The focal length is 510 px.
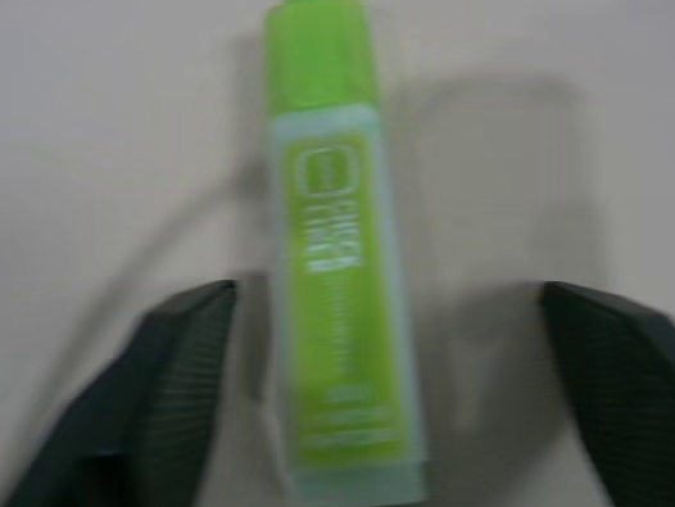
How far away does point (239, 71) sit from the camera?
124 millimetres

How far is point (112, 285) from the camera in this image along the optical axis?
0.11 m

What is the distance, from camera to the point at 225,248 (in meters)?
0.11

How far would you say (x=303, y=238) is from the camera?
3.59 inches

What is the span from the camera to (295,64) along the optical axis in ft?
0.33

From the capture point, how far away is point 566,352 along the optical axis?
0.284 feet

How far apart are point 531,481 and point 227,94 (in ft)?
0.35

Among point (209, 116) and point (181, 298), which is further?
point (209, 116)

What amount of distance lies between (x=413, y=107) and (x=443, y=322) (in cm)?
5.0

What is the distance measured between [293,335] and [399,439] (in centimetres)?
2.5

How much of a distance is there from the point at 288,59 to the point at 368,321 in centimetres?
5.5

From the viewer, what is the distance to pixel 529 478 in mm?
89

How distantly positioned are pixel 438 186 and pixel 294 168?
3.4 cm

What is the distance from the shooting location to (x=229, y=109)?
4.79 inches

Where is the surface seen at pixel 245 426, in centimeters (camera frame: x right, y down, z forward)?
(-1.8, 3.4, 10.0)

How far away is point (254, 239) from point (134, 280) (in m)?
0.03

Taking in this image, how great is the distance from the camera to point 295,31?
104 millimetres

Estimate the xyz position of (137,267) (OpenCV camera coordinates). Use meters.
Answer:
(-0.044, 0.003, 0.114)

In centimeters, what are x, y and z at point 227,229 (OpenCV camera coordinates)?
(-2.4, -0.5, 11.4)
